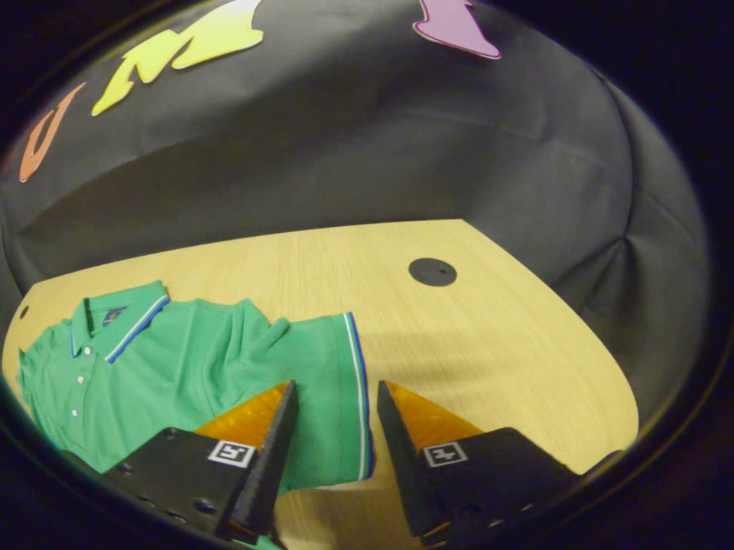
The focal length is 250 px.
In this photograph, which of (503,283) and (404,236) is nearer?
(503,283)

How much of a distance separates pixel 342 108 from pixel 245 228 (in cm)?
25.1

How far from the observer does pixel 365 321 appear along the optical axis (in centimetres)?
20.9

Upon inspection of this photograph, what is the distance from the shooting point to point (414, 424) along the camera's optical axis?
3.48 inches

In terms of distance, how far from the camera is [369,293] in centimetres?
24.0

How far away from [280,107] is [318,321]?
297mm

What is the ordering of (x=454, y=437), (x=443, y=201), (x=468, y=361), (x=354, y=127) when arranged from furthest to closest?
(x=443, y=201) > (x=354, y=127) > (x=468, y=361) > (x=454, y=437)

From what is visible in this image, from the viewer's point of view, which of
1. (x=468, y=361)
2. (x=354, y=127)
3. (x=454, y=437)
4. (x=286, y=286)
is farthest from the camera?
(x=354, y=127)

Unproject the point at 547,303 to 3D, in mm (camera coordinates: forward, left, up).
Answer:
(235, -222, -36)

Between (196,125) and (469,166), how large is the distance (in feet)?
1.336

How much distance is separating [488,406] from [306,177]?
36.0 centimetres

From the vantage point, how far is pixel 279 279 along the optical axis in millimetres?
254

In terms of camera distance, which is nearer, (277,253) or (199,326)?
(199,326)

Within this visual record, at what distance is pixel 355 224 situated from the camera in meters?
0.389

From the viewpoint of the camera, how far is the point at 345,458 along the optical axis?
102mm

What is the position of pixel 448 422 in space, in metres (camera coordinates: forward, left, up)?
(0.088, -0.040, -0.075)

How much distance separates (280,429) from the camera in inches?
3.33

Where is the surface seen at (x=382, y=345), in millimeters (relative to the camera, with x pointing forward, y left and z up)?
(187, -13, -64)

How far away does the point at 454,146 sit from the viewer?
12.08 inches

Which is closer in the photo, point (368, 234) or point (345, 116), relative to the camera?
point (345, 116)

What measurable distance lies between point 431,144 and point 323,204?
0.639ft

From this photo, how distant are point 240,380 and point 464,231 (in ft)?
1.258

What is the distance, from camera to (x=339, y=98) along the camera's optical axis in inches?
9.24
